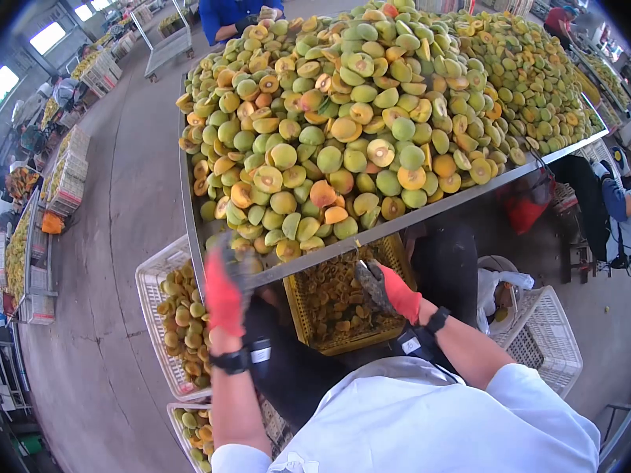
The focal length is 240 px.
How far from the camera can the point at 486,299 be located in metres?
0.554

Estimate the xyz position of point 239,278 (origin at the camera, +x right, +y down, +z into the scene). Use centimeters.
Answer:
(-11.8, 6.5, 35.9)

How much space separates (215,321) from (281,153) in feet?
1.150

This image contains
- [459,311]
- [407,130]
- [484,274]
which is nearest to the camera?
[459,311]

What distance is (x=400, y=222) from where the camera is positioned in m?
0.484

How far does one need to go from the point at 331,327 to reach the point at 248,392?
0.464 m

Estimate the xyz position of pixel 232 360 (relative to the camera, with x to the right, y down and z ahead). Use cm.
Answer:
(-12.5, 18.4, 31.2)

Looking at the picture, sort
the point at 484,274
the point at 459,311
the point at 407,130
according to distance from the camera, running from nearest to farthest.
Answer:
the point at 459,311 → the point at 407,130 → the point at 484,274

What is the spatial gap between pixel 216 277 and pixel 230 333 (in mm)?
92

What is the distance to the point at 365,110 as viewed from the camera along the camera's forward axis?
0.467 m

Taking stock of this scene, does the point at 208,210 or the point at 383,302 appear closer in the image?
the point at 383,302

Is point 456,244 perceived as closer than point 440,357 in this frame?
No

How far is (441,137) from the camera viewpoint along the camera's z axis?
1.512 ft

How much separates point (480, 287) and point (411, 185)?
0.377 meters

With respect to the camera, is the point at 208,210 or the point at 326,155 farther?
the point at 208,210

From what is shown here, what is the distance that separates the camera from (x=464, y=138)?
464 millimetres

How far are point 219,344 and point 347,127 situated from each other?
18.88 inches

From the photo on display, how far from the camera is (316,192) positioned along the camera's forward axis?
19.36 inches

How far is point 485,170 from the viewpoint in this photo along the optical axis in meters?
0.463

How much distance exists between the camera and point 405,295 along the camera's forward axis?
38.2 centimetres

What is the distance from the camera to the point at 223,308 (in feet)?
1.105

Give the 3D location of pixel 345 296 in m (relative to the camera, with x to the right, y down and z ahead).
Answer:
(0.098, 0.194, 0.766)

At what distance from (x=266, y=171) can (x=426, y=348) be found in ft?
1.497
